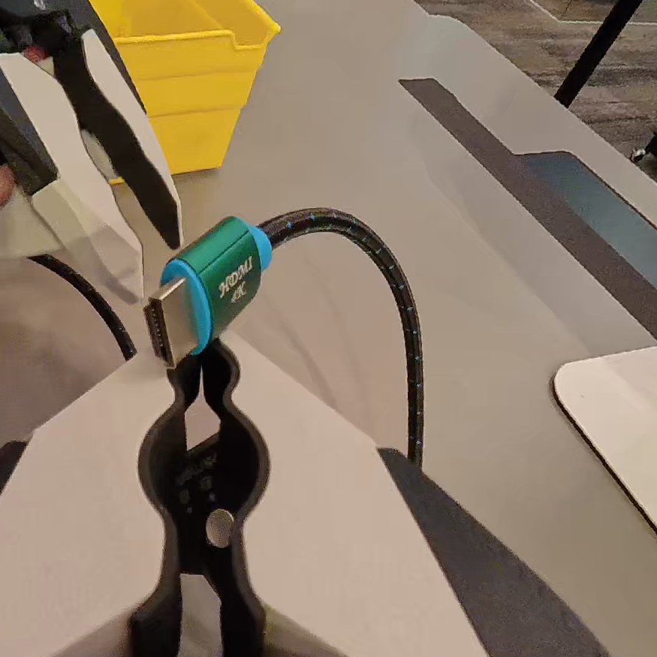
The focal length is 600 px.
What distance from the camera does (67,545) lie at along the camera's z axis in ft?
0.230

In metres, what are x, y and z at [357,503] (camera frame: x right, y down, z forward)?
(0.003, 0.025, 0.086)

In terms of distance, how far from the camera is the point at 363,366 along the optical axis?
37.0cm

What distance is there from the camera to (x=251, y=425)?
0.098 m

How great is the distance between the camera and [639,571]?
0.339 m

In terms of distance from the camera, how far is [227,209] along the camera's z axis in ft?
1.403

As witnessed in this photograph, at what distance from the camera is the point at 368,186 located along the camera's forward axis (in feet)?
1.658

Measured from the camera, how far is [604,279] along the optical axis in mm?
522

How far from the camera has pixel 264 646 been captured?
0.220 feet

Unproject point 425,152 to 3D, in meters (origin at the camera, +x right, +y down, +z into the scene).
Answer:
(0.073, -0.146, 0.571)

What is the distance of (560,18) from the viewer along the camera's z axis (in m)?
3.337
